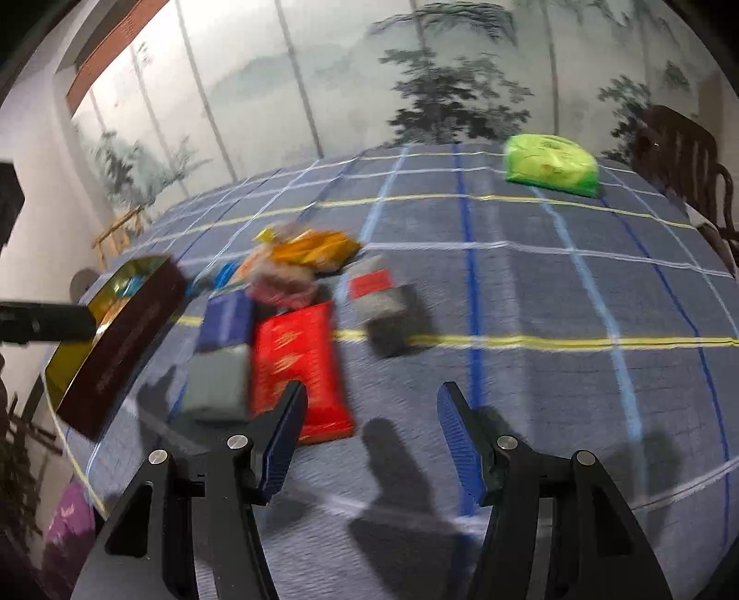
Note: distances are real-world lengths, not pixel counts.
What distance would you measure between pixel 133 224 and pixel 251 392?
8.145ft

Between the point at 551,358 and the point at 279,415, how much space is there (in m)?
0.156

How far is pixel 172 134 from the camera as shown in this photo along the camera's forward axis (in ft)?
3.504

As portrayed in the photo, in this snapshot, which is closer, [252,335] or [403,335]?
[403,335]

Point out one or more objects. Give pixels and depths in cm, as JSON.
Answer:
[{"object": "ink-landscape folding screen", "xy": [416, 74], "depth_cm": 73.9}]

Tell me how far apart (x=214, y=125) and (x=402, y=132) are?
0.911 m

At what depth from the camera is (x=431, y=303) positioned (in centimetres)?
20.4

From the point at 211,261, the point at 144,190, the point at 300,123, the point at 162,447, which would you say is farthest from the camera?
the point at 144,190

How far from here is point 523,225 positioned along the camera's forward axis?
9.98 inches

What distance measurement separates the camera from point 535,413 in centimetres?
13.0

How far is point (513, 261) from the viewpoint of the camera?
8.61 inches

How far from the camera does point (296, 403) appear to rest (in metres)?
0.104

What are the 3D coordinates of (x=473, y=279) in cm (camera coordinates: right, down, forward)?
(8.0, -2.6, 21.2)

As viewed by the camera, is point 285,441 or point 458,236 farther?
point 458,236

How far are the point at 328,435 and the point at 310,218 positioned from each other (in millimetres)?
287

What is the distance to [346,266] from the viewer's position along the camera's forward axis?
0.257m

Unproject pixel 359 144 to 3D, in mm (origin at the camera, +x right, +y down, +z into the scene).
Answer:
(-46, -680, 1008)

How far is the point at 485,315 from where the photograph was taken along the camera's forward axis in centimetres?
18.5
